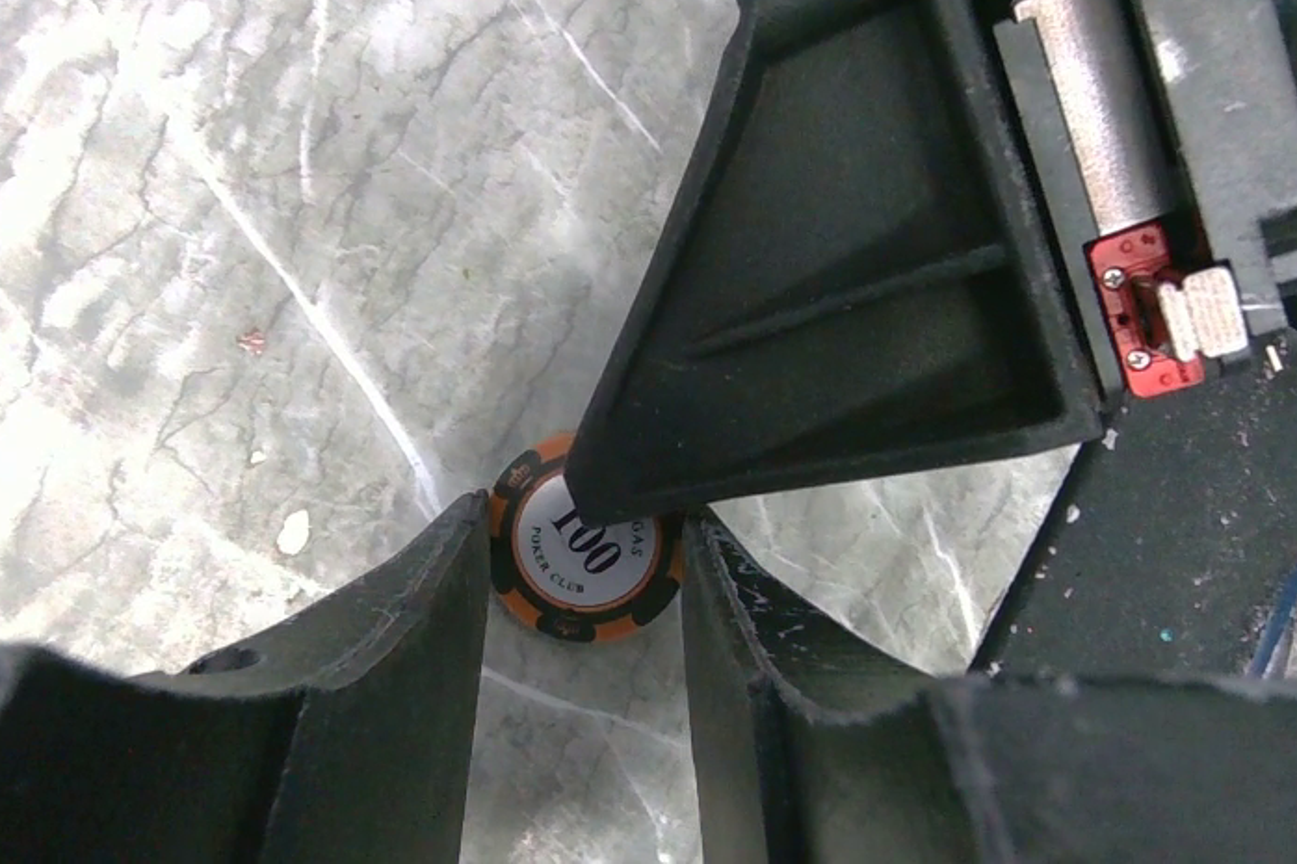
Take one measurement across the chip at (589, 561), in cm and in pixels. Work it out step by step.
True size ≈ 3.9 cm
Edges: (494, 489), (658, 614)
Apparent size = √((658 − 494)² + (614 − 489)²) = 206 px
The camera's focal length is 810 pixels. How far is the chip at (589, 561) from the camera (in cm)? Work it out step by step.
Distance = focal length × true size ÷ apparent size = 810 × 3.9 ÷ 206 = 15.3 cm
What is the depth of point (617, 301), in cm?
16.5
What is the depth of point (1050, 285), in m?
0.088
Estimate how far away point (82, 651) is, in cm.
13.8
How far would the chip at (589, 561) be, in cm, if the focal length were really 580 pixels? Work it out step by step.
Distance = focal length × true size ÷ apparent size = 580 × 3.9 ÷ 206 = 11.0 cm
